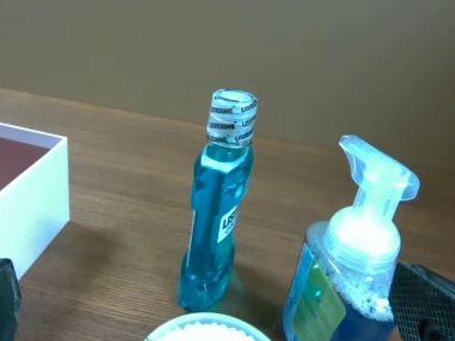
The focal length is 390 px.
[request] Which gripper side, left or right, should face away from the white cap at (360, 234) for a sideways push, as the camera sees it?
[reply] Left.
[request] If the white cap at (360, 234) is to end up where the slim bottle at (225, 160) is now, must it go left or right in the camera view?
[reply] Left.
